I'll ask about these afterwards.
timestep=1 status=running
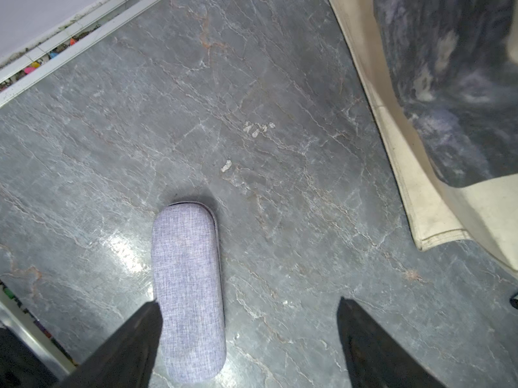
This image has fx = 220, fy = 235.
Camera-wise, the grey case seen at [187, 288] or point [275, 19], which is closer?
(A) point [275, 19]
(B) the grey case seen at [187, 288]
B

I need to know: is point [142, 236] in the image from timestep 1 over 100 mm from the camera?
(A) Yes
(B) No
A

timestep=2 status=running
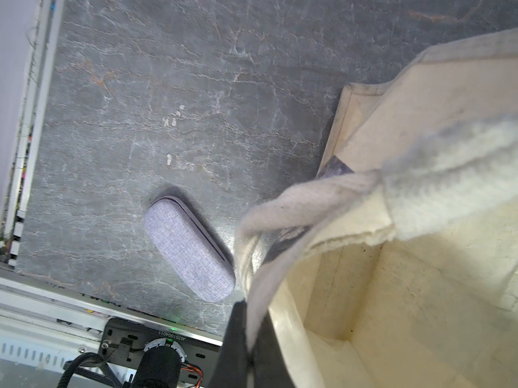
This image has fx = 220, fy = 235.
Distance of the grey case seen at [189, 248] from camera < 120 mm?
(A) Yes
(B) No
B

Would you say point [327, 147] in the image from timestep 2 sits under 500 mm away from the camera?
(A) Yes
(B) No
A

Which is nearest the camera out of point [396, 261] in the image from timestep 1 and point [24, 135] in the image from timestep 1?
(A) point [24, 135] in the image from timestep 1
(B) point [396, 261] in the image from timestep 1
A

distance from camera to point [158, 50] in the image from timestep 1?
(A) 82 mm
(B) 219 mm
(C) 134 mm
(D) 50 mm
B

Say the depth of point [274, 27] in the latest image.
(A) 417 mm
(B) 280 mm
B

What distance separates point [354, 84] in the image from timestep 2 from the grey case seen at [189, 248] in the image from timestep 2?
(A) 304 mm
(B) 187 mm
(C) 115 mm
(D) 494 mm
A

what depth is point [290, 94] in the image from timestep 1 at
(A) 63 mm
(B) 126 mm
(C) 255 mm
C

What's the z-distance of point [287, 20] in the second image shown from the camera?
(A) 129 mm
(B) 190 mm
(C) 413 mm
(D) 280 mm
D

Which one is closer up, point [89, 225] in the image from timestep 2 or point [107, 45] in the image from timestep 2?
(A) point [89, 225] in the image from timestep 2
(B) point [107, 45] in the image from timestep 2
B

